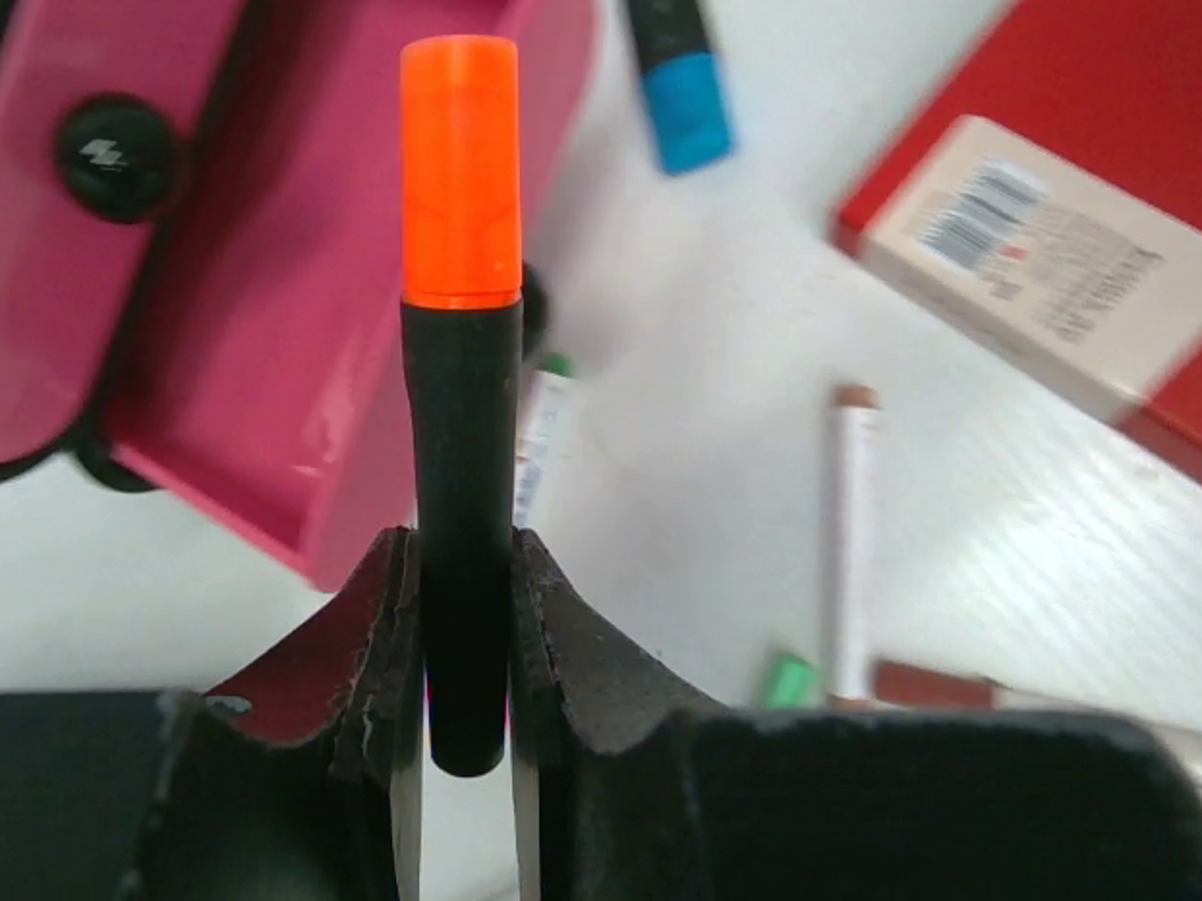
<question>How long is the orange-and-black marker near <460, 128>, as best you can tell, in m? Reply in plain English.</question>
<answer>The overall length of the orange-and-black marker near <460, 128> works out to 0.102 m.</answer>
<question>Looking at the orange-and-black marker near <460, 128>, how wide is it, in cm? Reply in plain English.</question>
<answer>The breadth of the orange-and-black marker near <460, 128> is about 1.3 cm.</answer>
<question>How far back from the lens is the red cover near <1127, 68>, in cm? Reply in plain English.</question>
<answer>The z-distance from the camera to the red cover near <1127, 68> is 21.4 cm.</answer>
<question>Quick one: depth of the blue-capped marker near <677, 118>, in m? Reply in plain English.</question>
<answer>The blue-capped marker near <677, 118> lies at roughly 0.277 m from the camera.</answer>
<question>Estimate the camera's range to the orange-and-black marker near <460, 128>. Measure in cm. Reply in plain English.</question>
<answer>The camera is separated from the orange-and-black marker near <460, 128> by 9.9 cm.</answer>
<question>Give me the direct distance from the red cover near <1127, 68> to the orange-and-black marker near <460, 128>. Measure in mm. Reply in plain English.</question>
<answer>The red cover near <1127, 68> and the orange-and-black marker near <460, 128> are 214 mm apart.</answer>
